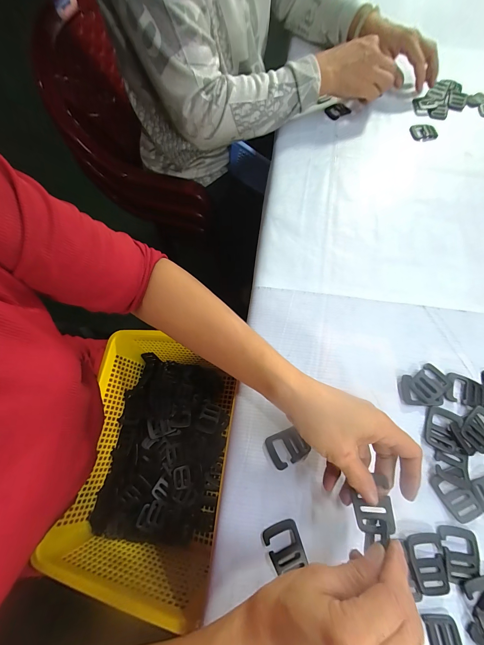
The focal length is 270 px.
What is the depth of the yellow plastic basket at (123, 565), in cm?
37.5
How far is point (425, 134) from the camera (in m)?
0.45
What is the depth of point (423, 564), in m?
0.24
